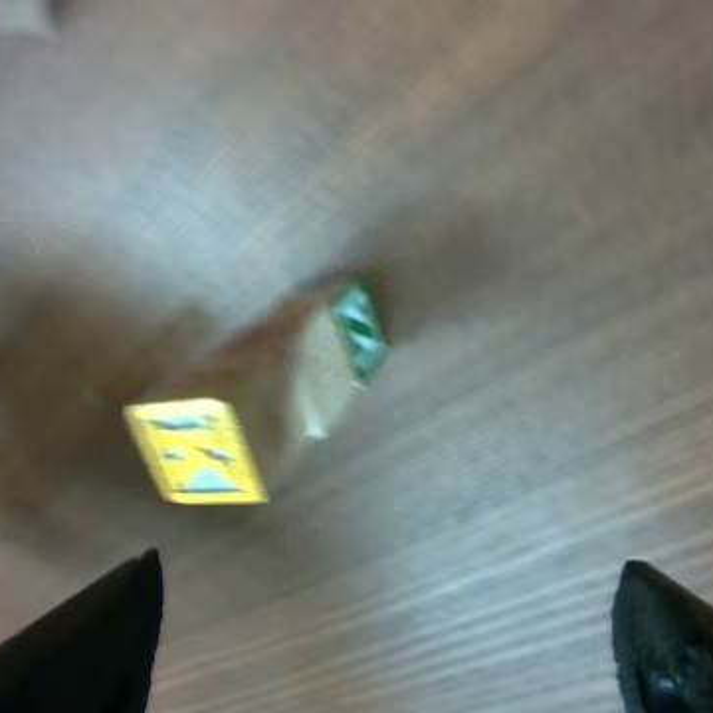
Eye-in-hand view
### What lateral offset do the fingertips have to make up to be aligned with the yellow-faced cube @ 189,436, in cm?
Left 4.9 cm

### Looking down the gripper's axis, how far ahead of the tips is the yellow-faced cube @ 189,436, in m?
0.062 m

